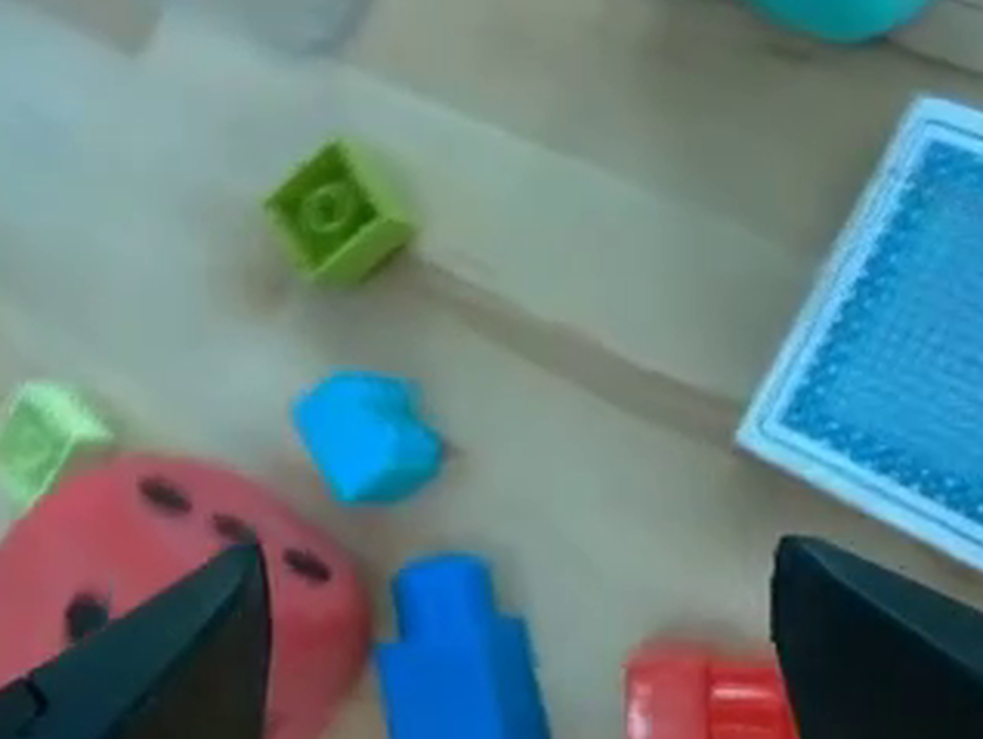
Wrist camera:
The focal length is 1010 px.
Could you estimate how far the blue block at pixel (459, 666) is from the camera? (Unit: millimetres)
Roughly 257 millimetres

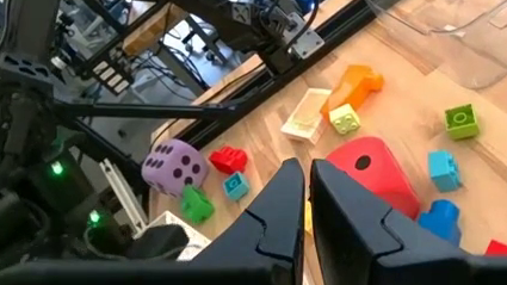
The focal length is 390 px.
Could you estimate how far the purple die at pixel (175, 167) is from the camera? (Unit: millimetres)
Roughly 640 millimetres

